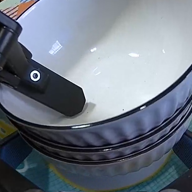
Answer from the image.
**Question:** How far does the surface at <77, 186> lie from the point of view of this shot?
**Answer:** 6.2 inches

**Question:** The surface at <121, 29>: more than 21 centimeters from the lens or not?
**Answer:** no

